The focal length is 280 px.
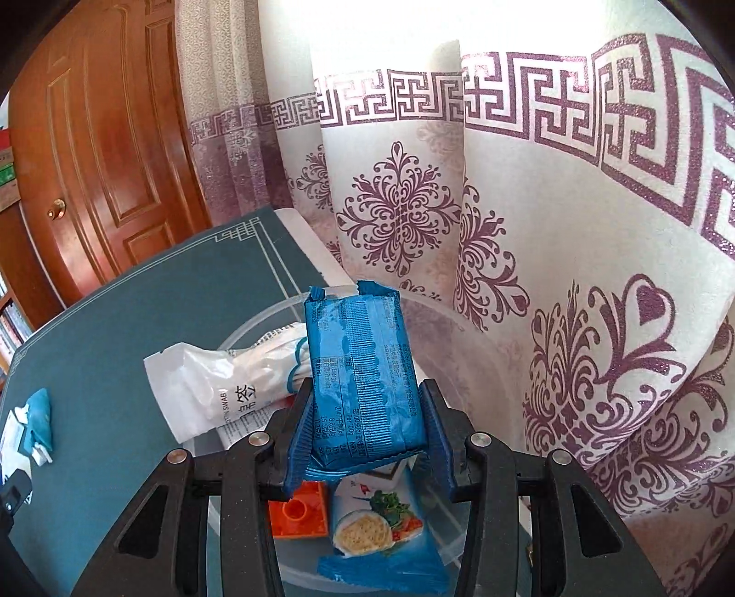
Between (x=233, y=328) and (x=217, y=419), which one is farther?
(x=233, y=328)

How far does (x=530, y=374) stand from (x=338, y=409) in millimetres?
120

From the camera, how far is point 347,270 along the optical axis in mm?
316

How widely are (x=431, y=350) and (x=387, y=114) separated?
8.09 inches

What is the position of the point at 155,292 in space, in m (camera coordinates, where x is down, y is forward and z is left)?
(-0.028, 0.329, 0.310)

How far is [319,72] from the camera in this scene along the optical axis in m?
0.171

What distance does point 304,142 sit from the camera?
1.181 feet

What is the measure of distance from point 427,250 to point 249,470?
0.951 ft

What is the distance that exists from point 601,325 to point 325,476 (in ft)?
0.372

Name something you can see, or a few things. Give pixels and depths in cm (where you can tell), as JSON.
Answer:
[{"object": "clear bowl", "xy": [257, 329]}, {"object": "patterned curtain", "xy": [550, 229], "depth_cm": 11.8}, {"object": "blue packet", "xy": [363, 371], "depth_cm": 11.0}]

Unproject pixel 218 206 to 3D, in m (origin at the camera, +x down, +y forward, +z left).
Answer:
(-0.207, 0.477, 0.295)

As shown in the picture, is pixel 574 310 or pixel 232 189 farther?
pixel 232 189

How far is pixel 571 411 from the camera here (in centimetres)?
9.2

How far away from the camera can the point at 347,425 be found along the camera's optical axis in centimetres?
10.0

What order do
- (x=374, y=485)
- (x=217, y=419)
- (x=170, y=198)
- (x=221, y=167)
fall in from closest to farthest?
(x=374, y=485), (x=217, y=419), (x=221, y=167), (x=170, y=198)

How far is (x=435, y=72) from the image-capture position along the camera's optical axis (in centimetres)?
18.2

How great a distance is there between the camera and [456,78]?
0.593 ft

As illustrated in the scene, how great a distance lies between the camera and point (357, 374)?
0.109 m
